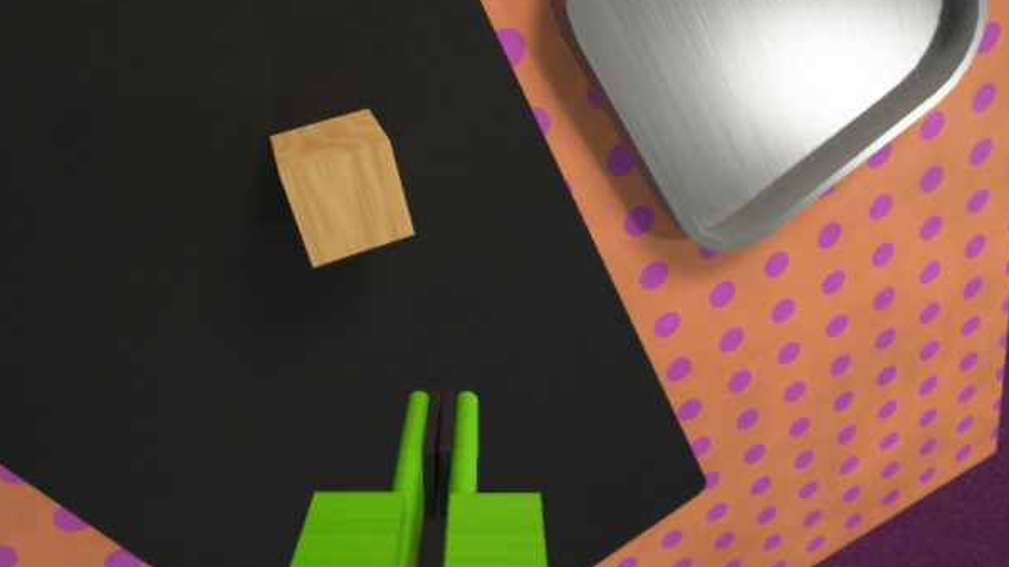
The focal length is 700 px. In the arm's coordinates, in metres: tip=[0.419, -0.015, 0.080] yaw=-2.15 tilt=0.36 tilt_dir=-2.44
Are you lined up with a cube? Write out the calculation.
Cube: at (343, 187)
Where the gripper would land: (351, 207)
Gap right in the image: about -0.002 m
Gap up in the image: about 0.008 m
Image right, in the arm's axes = (cos(yaw), sin(yaw)) = (cos(-2.15), sin(-2.15)) = (-0.547, -0.837)
Image up, in the arm's axes = (-sin(yaw), cos(yaw)) = (0.837, -0.547)
Move = gap right * image right + gap up * image up = -0.002 * (-0.547, -0.837) + 0.008 * (0.837, -0.547) = (0.008, -0.003) m
New position = tip + move = (0.419, -0.015) + (0.008, -0.003) = (0.427, -0.018) m
Length of the move = sqrt(0.008^2 + (-0.003)^2) = 0.009 m
Lined up (within 0.02 m)? 0.009 < 0.02, so yes
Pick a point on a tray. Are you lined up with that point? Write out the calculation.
Tray: at (769, 9)
Where the gripper would land: (351, 207)
Gap right in the image: about 0.204 m
Gap up in the image: about 0.052 m
Image right, in the arm's axes = (cos(yaw), sin(yaw)) = (cos(-2.15), sin(-2.15)) = (-0.547, -0.837)
Image up, in the arm's axes = (-sin(yaw), cos(yaw)) = (0.837, -0.547)
Move = gap right * image right + gap up * image up = 0.204 * (-0.547, -0.837) + 0.052 * (0.837, -0.547) = (-0.068, -0.199) m
New position = tip + move = (0.419, -0.015) + (-0.068, -0.199) = (0.351, -0.214) m
Length of the move = sqrt((-0.068)^2 + (-0.199)^2) = 0.210 m
Lined up (within 0.02 m)? 0.210 >= 0.02, so no
